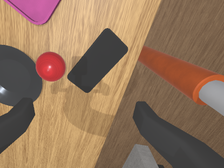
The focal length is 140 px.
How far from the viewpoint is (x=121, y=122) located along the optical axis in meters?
1.603

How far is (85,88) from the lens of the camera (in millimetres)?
363

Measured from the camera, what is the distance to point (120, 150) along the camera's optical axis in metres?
1.781

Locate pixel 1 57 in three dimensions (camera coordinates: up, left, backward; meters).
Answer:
(0.062, 0.263, -0.299)

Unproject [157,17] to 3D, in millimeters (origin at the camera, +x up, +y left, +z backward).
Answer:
(511, -347, -1249)

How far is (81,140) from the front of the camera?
1.444 feet

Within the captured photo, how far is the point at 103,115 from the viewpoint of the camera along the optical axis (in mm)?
416

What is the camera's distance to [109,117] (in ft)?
1.382

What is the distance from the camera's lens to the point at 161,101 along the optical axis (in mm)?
1571

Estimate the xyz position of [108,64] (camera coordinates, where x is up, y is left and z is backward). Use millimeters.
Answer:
(44, 12, -350)

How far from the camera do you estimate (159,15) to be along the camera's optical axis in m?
1.247

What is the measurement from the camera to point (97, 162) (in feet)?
5.970
